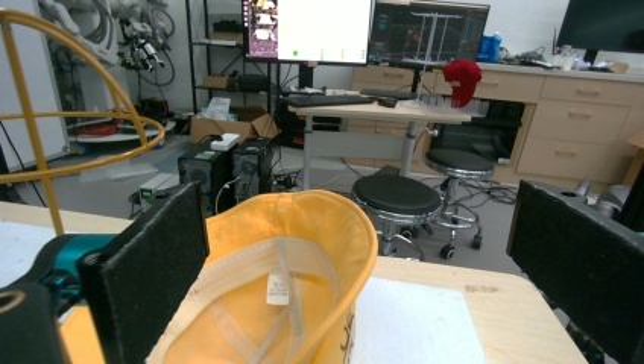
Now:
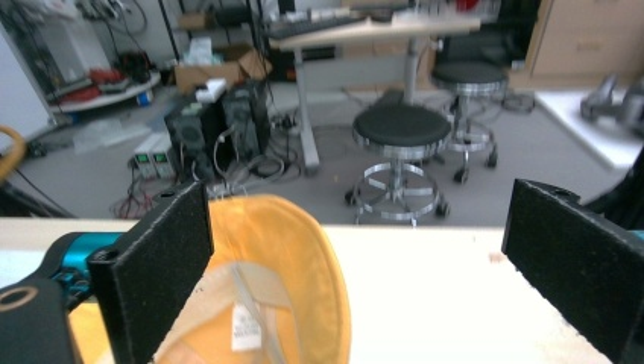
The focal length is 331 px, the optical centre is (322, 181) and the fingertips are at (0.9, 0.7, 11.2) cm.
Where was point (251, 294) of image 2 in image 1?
[286, 264]
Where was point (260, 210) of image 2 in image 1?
[307, 198]
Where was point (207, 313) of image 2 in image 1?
[247, 277]
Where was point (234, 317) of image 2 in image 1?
[269, 282]
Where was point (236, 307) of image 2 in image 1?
[270, 275]
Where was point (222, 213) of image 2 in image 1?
[273, 201]
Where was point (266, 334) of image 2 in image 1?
[293, 297]
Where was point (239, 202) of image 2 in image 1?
[287, 195]
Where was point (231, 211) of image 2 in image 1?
[281, 200]
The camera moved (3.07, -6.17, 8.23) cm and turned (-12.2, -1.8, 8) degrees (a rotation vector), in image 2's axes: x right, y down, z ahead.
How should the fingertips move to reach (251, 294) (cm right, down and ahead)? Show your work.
Match in image 1: (286, 264)
Lens distortion: small
Corrected for the turn = (286, 264) rotated by (12.2, 1.8, -8) degrees = (304, 195)
Disparity in y = 195 − 294 = -99 px
Pixels from centre = 195 − 181 = 14 px
Depth = (focal length × move down − pixels from centre × move ahead) / disparity = (331 × (-6.17) − 14 × 8.23) / (-99) = (-2042.27 − 115.22) / (-99) = -2157.49 / (-99) = 21.8 cm
Right of the camera = (x − centre x) × depth / focal length = (251 − 322) × 21.8 / 331 = -4.7 cm
Down from the camera = (y − centre y) × depth / focal length = (294 − 181) × 21.8 / 331 = 7.4 cm
Offset = (right, down, depth) − fingertips = (-4.7, 7.4, 21.8) − (0.9, 0.7, 11.2) = (-5.6, 6.7, 10.6) cm
Would closing now pinch that exact spot? no
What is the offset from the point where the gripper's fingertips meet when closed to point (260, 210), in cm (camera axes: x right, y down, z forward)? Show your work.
Match in image 1: (307, 198)
Lens distortion: small
Corrected for the turn = (307, 198) rotated by (12.2, 1.8, -8) degrees = (315, 129)
Disparity in y = 129 − 210 = -81 px
Pixels from centre = 129 − 181 = -52 px
Depth = (focal length × move down − pixels from centre × move ahead) / disparity = (331 × (-6.17) − (-52) × 8.23) / (-81) = (-2042.27 − (-427.96)) / (-81) = -1614.31 / (-81) = 19.9 cm
Right of the camera = (x − centre x) × depth / focal length = (260 − 322) × 19.9 / 331 = -3.7 cm
Down from the camera = (y − centre y) × depth / focal length = (210 − 181) × 19.9 / 331 = 1.7 cm
Offset = (right, down, depth) − fingertips = (-3.7, 1.7, 19.9) − (0.9, 0.7, 11.2) = (-4.6, 1.0, 8.7) cm
Would closing now pinch that exact spot? no
